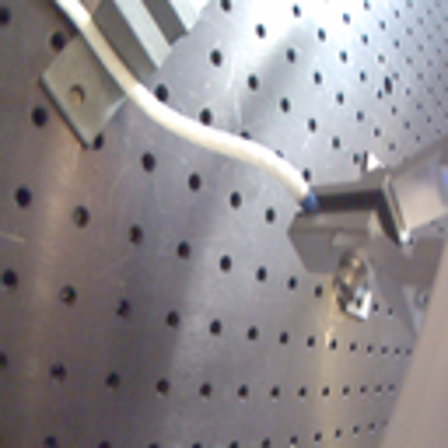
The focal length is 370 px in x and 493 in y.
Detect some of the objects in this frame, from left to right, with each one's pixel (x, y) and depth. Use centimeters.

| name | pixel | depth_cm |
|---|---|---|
| gray metal block | [78, 85] | 13.4 |
| metal mounting bracket | [145, 33] | 12.3 |
| white cable | [169, 120] | 14.0 |

